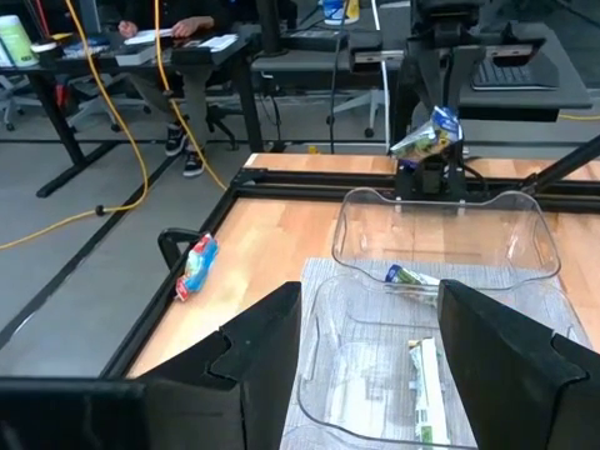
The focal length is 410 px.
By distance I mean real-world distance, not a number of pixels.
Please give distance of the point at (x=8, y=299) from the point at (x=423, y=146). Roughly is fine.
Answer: roughly 91 inches
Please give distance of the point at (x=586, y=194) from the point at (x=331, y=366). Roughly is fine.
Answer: roughly 22 inches
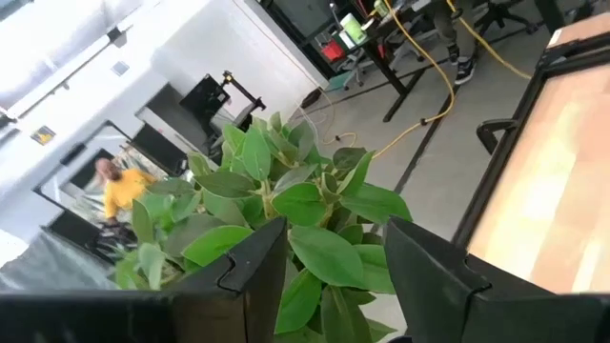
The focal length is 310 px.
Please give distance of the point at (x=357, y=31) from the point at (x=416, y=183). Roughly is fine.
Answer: roughly 53 inches
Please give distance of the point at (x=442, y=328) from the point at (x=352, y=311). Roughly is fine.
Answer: roughly 4 inches
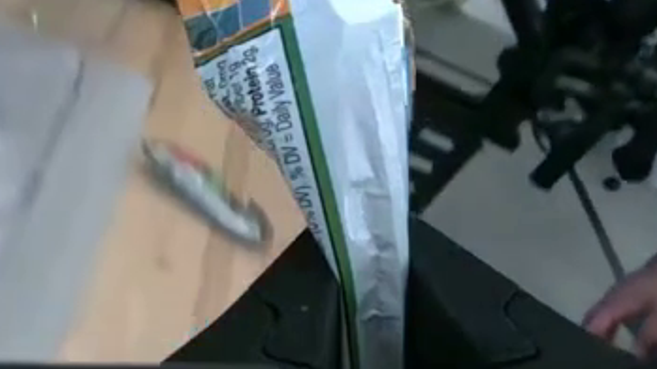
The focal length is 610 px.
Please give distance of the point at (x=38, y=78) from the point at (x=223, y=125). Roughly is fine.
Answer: roughly 7 inches
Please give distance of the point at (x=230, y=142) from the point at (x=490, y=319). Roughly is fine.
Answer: roughly 22 inches
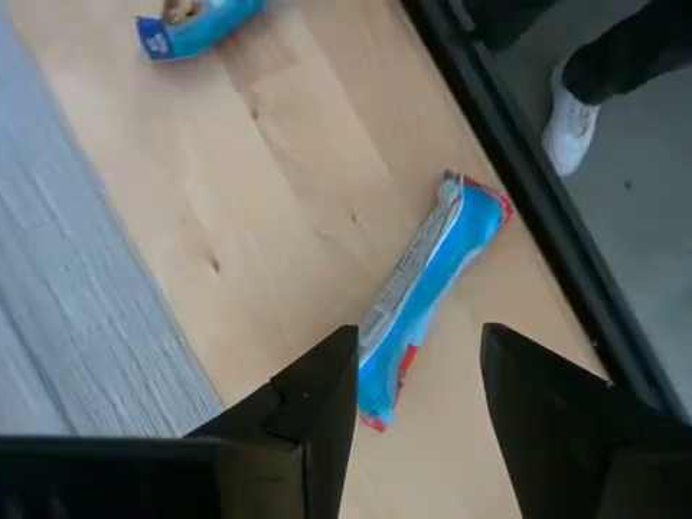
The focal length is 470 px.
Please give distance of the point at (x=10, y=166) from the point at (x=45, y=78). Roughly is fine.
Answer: roughly 2 inches
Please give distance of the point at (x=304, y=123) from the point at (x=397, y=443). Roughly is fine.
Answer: roughly 7 inches
